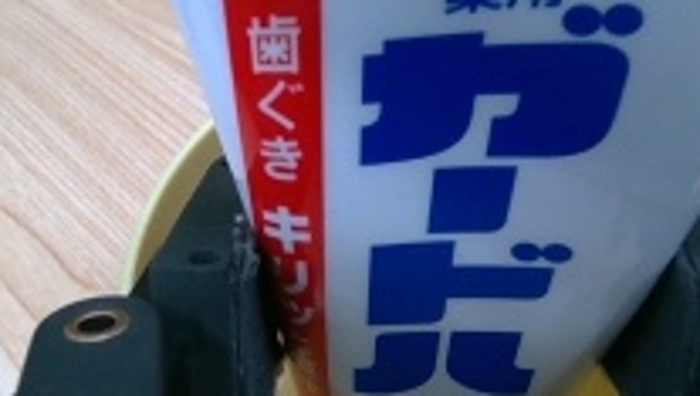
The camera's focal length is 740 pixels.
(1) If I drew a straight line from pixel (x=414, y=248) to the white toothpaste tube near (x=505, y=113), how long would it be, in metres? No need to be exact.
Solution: 0.02 m
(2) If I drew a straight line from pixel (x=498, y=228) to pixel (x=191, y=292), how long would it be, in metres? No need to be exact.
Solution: 0.03 m
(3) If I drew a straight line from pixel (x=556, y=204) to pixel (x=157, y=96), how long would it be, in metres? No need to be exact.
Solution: 0.21 m
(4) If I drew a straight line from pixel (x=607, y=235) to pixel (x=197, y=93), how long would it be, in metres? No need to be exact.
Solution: 0.21 m
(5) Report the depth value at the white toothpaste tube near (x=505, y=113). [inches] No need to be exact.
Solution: 2 in
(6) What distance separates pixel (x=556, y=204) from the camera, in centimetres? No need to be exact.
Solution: 6 cm
